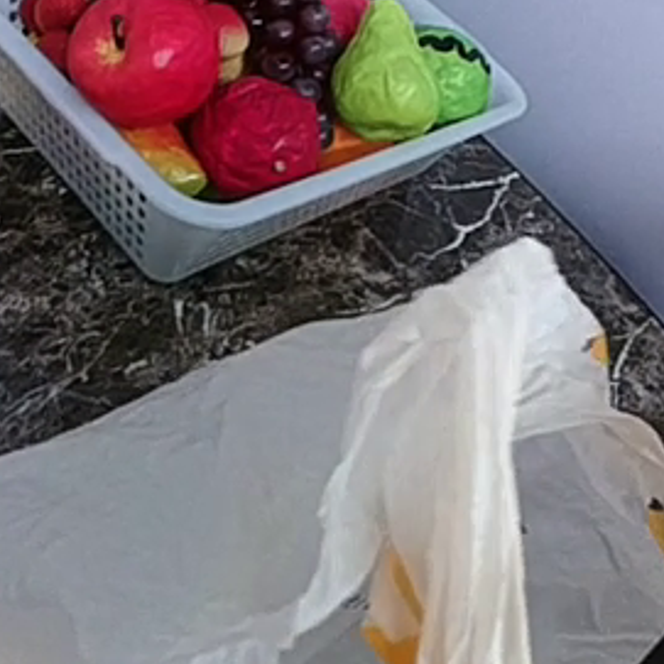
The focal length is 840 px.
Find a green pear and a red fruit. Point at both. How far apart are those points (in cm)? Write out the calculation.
Green pear: pixel (383, 79), depth ≈ 45.5 cm
Red fruit: pixel (258, 128), depth ≈ 42.2 cm
Gap in the image plane ≈ 8.5 cm
Depth gap = 45.5 − 42.2 = 3.3 cm
Straight-line distance = √(gap in the image plane² + depth gap²) = √(8.5² + 3.3²) = 9.1 cm
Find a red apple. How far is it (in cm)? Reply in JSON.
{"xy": [143, 47], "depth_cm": 37.1}
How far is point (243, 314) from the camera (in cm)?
50.7
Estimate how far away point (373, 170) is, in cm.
45.9
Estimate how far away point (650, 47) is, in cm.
62.7
